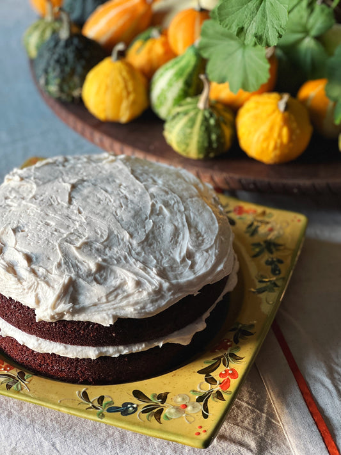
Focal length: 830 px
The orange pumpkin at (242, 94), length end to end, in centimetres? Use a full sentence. The longest visible dimension of the orange pumpkin at (242, 94) is 8.2 cm.
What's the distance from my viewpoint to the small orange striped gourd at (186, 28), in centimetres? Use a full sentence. The camera is separated from the small orange striped gourd at (186, 28) by 101.6 cm.
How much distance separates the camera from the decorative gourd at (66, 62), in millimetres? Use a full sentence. The decorative gourd at (66, 62) appears at a camera distance of 1050 mm.
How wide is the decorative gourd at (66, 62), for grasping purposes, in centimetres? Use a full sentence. The real width of the decorative gourd at (66, 62) is roughly 8.7 cm.
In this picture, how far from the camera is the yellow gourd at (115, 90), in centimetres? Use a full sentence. Along the camera's viewing axis, the yellow gourd at (115, 90) is 99.8 cm out.
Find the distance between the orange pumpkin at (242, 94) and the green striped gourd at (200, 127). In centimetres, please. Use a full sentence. The distance from the orange pumpkin at (242, 94) to the green striped gourd at (200, 127) is 7.4 cm.
